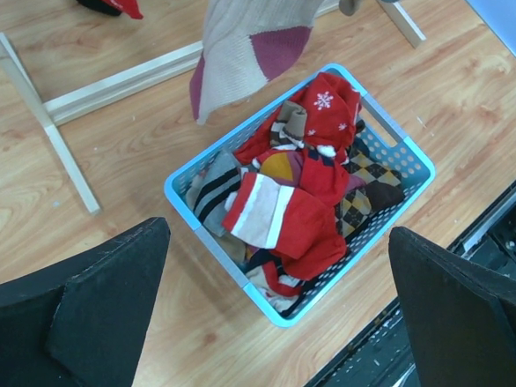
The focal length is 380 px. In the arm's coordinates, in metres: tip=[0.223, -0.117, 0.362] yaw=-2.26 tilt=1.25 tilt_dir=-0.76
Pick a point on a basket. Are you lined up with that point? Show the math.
Basket: at (277, 233)
Going straight down, the gripper lands at: (216, 294)
Offset right in the picture ≈ 0.058 m
Offset up in the picture ≈ 0.062 m
Picture right, in the arm's axes = (cos(yaw), sin(yaw)) = (cos(-2.26), sin(-2.26)) = (-0.636, -0.772)
Picture up, in the arm's axes = (-sin(yaw), cos(yaw)) = (0.772, -0.636)
Move = offset right × picture right + offset up × picture up = 0.058 × (-0.636, -0.772) + 0.062 × (0.772, -0.636) = (0.011, -0.084) m
Target = tip + move = (0.223, -0.117) + (0.011, -0.084) = (0.234, -0.201) m
Distance to move = √(0.011² + (-0.084)²) = 0.085 m
Lined up (within 0.02 m)? 0.085 ≥ 0.02, so no
